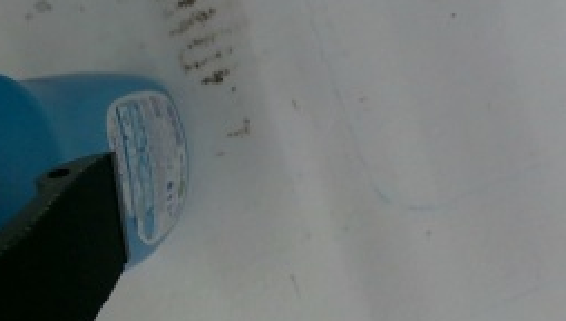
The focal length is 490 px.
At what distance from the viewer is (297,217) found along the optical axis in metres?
0.28

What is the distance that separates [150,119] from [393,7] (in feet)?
0.49

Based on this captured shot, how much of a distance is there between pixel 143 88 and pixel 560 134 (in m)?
0.24

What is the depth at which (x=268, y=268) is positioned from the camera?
11.33 inches

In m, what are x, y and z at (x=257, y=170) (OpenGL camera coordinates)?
(-0.015, -0.006, -0.280)

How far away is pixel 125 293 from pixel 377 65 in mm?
197

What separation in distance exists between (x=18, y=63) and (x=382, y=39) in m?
0.20

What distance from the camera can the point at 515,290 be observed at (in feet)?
0.95

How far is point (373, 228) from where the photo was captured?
0.936 ft

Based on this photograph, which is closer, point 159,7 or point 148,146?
point 148,146

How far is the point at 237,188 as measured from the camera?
281mm

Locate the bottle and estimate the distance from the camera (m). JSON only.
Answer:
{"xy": [5, 139], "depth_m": 0.121}

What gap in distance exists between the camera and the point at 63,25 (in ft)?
0.88

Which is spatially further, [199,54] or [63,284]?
[199,54]

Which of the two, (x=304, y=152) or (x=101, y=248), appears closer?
(x=101, y=248)

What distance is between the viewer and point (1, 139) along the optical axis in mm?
120

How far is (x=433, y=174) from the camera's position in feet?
0.92

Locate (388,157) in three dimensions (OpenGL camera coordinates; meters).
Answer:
(0.062, 0.002, -0.280)
